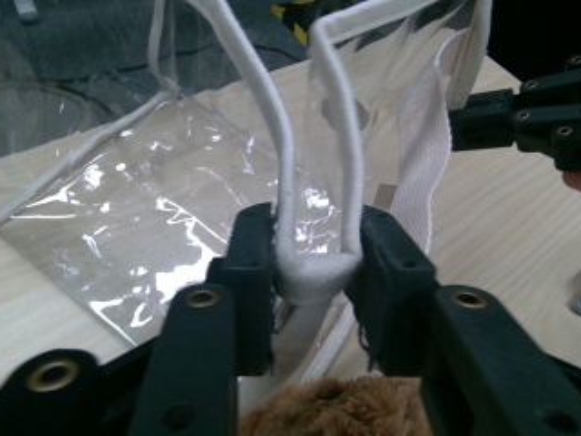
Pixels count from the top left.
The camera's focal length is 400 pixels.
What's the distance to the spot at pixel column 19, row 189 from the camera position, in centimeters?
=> I'd say 29.1 centimeters.
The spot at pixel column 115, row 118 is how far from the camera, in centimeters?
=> Roughly 34.7 centimeters from the viewpoint.
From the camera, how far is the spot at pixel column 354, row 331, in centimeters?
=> Roughly 28.0 centimeters from the viewpoint.
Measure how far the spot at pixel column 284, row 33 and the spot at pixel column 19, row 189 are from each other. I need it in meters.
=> ~1.490 meters
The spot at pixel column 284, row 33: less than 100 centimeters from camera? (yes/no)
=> no
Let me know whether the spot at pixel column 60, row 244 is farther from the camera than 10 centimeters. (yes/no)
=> yes
